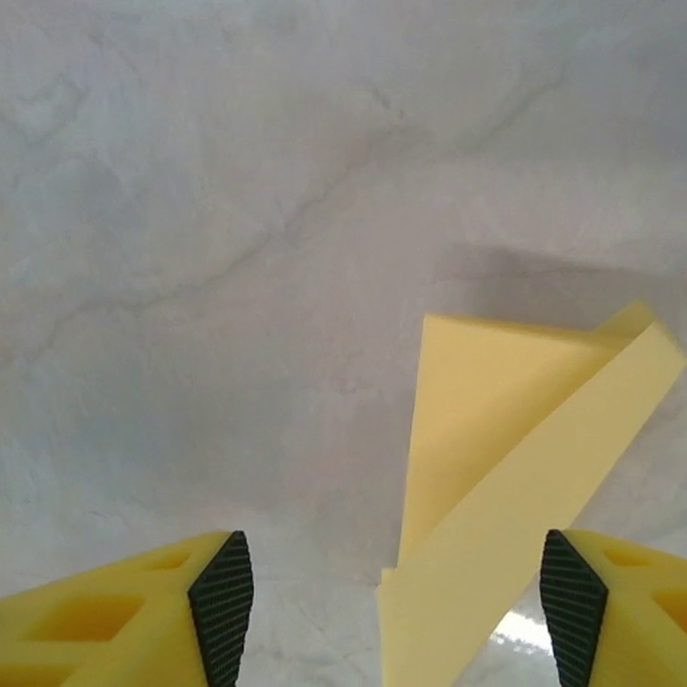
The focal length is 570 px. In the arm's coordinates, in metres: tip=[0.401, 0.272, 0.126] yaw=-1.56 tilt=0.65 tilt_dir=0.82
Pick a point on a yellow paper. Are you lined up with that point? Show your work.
Yellow paper: at (528, 412)
Going straight down, the gripper lands at: (534, 456)
Error right in the image ≈ -0.001 m
Error up in the image ≈ 0.014 m
Image right, in the arm's axes = (cos(yaw), sin(yaw)) = (cos(-1.56), sin(-1.56)) = (0.011, -1.000)
Image up, in the arm's axes = (-sin(yaw), cos(yaw)) = (1.000, 0.011)
Move = error right * image right + error up * image up = -0.001 * (0.011, -1.000) + 0.014 * (1.000, 0.011) = (0.014, 0.001) m
New position = tip + move = (0.401, 0.272) + (0.014, 0.001) = (0.415, 0.273) m
Length of the move = sqrt(0.014^2 + 0.001^2) = 0.014 m
Lined up (within 0.02 m)? 0.014 < 0.02, so yes
